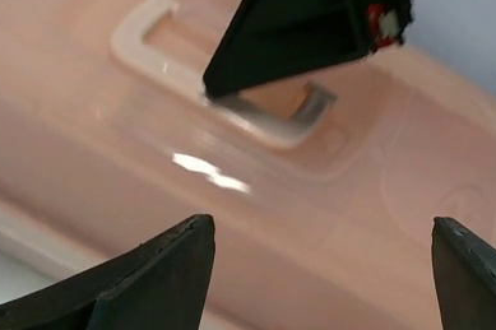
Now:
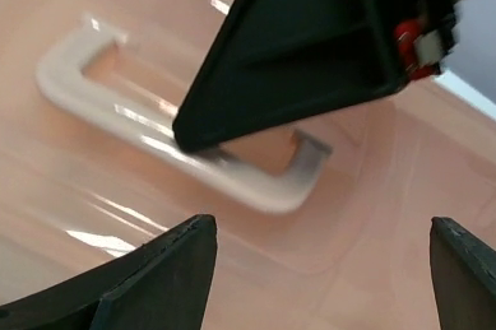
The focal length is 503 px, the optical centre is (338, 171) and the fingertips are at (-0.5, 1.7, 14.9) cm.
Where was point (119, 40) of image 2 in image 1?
[172, 9]
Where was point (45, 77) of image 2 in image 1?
[113, 38]
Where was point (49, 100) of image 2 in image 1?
[116, 55]
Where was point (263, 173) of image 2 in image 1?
[274, 116]
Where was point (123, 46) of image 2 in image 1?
[175, 14]
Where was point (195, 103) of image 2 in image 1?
[219, 64]
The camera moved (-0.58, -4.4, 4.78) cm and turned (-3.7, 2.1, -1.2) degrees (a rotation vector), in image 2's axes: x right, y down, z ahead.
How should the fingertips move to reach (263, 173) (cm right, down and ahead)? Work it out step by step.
Match in image 1: (274, 116)
Lens distortion: small
With the camera's turn undone = (274, 116) rotated by (3.7, -2.1, 1.2) degrees = (256, 81)
Disparity in y = 81 − 173 = -92 px
Pixels from centre = 81 − 171 = -90 px
Depth = (focal length × move down − pixels from centre × move ahead) / disparity = (503 × (-4.4) − (-90) × 4.78) / (-92) = (-2213.2 − (-430.2)) / (-92) = -1783 / (-92) = 19.4 cm
Right of the camera = (x − centre x) × depth / focal length = (263 − 338) × 19.4 / 503 = -2.9 cm
Down from the camera = (y − centre y) × depth / focal length = (173 − 171) × 19.4 / 503 = 0.1 cm
Offset = (right, down, depth) − fingertips = (-2.9, 0.1, 19.4) − (-0.5, 1.7, 14.9) = (-2.4, -1.6, 4.5) cm
Between the fingers? no
